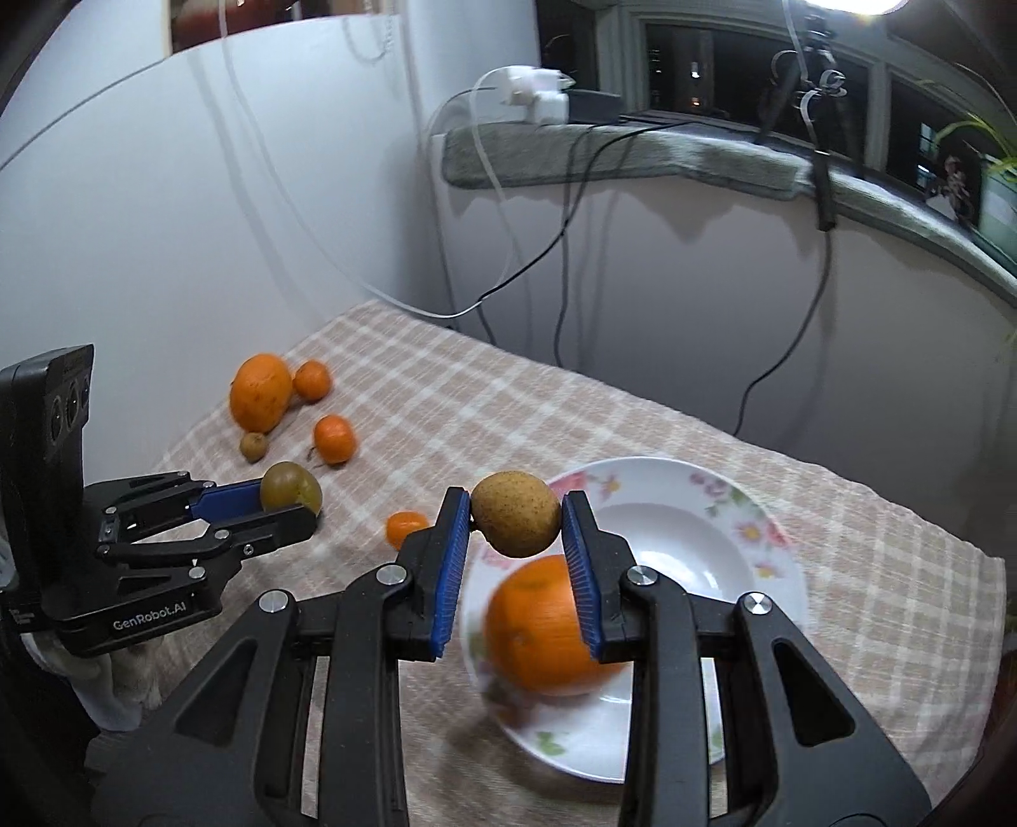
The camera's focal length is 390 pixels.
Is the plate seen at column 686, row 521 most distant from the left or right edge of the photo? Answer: Left
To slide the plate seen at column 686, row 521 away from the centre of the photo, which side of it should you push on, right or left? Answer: Left
